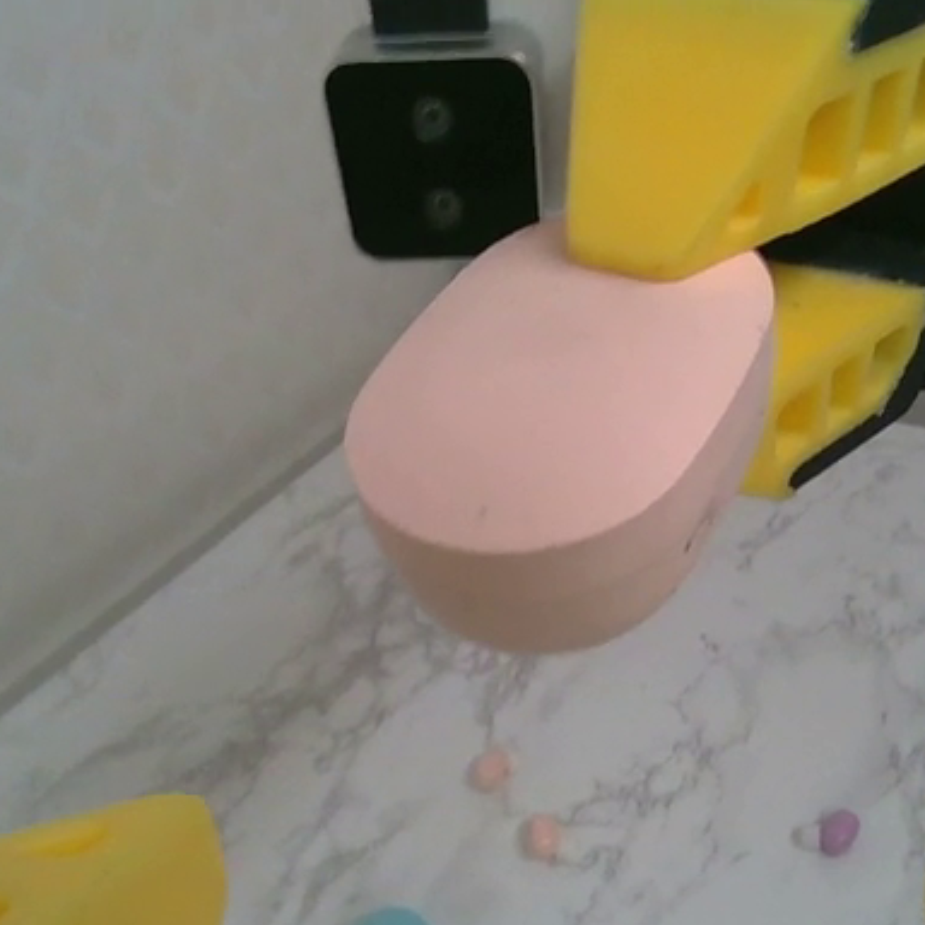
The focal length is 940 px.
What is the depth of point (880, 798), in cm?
45.1
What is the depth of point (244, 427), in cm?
70.9
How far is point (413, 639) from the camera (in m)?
0.566
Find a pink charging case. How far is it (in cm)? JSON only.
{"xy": [548, 456], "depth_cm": 9.3}
